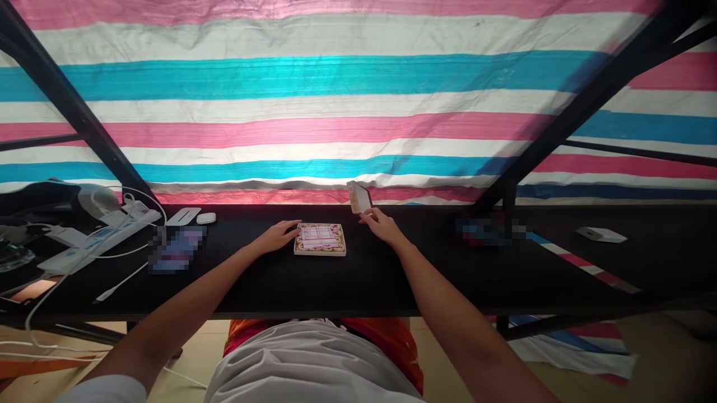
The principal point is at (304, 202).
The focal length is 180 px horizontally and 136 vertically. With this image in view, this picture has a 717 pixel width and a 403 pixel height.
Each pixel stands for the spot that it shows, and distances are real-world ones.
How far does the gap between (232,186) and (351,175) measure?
14.52 inches

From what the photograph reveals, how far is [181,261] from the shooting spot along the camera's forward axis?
40.0 centimetres

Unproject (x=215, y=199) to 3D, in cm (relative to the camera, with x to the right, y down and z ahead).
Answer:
(-30.8, -1.2, 61.5)

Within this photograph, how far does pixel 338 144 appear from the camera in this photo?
45.6 cm

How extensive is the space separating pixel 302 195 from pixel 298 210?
131 mm

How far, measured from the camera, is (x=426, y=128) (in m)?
0.441

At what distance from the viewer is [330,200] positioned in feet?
1.990

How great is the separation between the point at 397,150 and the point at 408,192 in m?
0.196

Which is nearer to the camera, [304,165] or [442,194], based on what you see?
[304,165]

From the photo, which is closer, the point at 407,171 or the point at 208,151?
the point at 208,151

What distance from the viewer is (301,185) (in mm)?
556

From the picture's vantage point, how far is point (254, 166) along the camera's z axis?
0.503 metres

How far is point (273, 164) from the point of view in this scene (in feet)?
1.645

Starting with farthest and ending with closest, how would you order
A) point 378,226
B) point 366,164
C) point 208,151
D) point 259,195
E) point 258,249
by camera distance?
point 259,195, point 366,164, point 208,151, point 378,226, point 258,249

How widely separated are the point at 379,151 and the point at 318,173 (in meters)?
0.180

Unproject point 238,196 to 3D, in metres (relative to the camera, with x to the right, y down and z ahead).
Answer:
(-0.225, -0.028, 0.607)

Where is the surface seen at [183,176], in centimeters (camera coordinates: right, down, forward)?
(-36.3, -10.1, 53.4)

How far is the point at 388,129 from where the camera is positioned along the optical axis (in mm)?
424

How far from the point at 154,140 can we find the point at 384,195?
0.675 meters

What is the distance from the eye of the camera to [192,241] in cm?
44.8

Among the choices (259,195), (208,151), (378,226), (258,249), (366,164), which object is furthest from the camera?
(259,195)

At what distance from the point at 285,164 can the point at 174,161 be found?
298 millimetres

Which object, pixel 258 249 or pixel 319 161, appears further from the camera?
pixel 319 161
